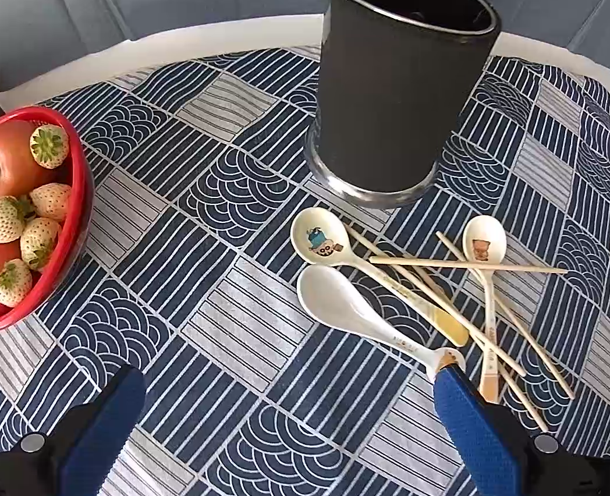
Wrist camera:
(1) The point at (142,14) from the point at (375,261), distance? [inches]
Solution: about 15.4in
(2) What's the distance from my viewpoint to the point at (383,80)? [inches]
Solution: about 7.0in
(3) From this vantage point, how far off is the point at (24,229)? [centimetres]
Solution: about 18.4cm
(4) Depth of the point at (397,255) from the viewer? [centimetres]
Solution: about 26.7cm
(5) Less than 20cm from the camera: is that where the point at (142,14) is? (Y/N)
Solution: N
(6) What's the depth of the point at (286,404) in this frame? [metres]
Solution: about 0.220m
